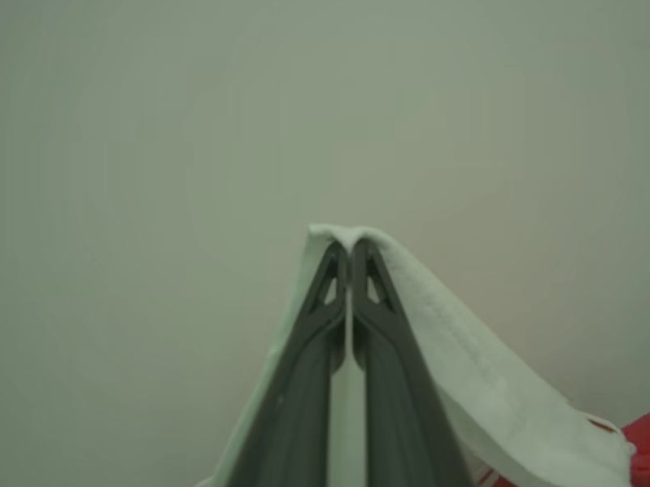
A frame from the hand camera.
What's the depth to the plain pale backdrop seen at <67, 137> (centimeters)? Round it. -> Close to 28 centimeters.
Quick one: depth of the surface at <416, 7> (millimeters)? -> I'd estimate 390 millimeters.
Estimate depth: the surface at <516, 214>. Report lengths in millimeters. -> It's 410 millimeters away.
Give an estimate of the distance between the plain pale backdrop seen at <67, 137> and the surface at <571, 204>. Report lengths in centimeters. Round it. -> It comes to 52 centimeters.
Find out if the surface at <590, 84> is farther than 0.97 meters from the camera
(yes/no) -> no
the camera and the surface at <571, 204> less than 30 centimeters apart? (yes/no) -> no
